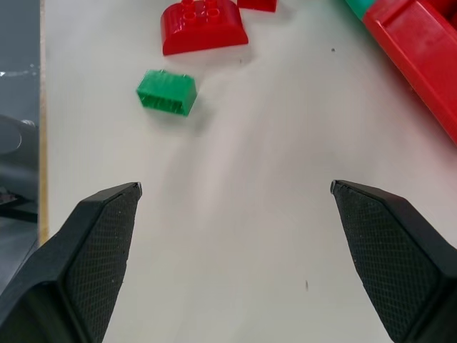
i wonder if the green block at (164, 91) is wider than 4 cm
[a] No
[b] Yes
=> a
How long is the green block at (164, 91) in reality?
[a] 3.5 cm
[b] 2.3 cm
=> a
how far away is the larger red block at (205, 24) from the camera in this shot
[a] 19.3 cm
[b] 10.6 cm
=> a
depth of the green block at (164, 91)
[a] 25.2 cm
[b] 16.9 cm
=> b
